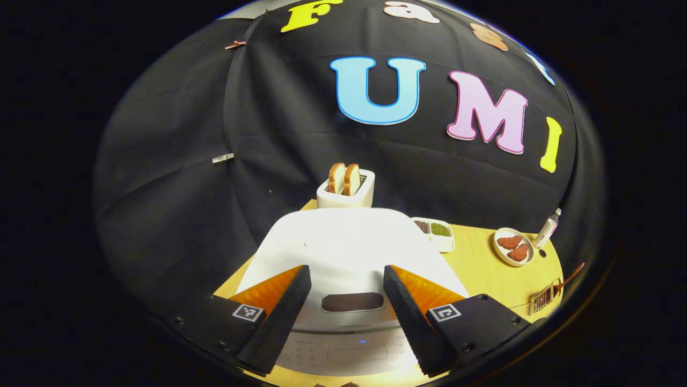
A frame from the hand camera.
What's the distance to the spot at (302, 123) from the camera position, in centimeters?
54.7 centimeters
Where along the depth axis is the spot at (231, 202), counting from the camera, in centimeters?
67.9 centimeters
Looking at this photo, what's the depth of the spot at (225, 186), in centimeters?
63.9 centimeters
What's the camera's distance to the spot at (278, 309), in centimeters?
7.9 centimeters
How far off is the spot at (363, 167) from whoever took this picture, in centimeters?
58.4 centimeters
What's the distance to the spot at (293, 114) from the camera position, in centimeters?
53.4 centimeters
Distance of the spot at (322, 122) from the lens, in centimeters?
53.4 centimeters
